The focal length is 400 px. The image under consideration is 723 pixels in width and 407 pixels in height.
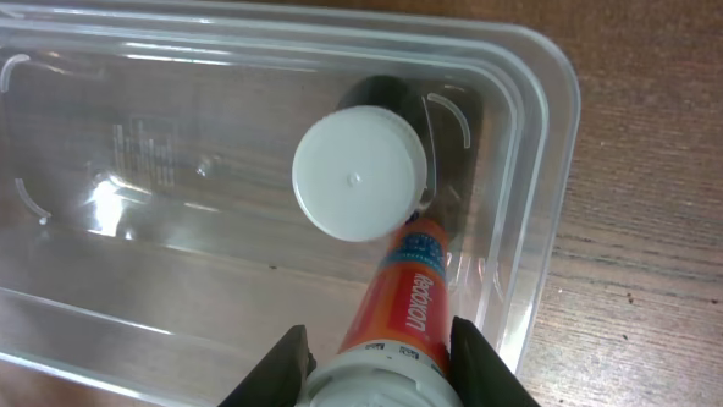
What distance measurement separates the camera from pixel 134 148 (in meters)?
0.236

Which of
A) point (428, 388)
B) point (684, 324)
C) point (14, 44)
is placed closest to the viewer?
point (428, 388)

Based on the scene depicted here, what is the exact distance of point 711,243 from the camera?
17.9 cm

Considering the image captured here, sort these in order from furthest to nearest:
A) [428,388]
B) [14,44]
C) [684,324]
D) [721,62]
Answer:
[14,44], [684,324], [721,62], [428,388]

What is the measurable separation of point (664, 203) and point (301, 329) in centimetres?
17.8

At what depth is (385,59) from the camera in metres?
0.191

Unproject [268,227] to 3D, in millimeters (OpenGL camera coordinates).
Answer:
(-54, -14, -229)

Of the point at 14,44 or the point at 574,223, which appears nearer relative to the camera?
the point at 574,223

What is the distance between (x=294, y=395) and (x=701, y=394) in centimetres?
22.6

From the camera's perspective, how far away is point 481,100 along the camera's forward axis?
0.185m

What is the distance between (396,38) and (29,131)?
0.239m

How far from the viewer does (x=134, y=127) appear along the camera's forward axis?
232mm

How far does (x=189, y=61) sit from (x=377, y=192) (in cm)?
17.4

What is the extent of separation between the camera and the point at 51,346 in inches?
11.78

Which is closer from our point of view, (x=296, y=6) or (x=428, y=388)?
(x=428, y=388)

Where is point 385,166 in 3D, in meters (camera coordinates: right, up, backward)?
(0.005, 0.008, -0.088)

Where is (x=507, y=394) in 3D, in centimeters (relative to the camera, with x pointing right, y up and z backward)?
(2.3, -3.0, -6.2)

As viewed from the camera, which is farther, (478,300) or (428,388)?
(478,300)

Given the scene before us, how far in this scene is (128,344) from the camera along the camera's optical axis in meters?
0.279

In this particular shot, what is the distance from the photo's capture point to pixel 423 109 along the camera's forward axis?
7.59 inches

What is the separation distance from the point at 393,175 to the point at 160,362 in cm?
26.7

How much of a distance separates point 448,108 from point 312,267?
0.377ft

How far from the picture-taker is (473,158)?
0.193m
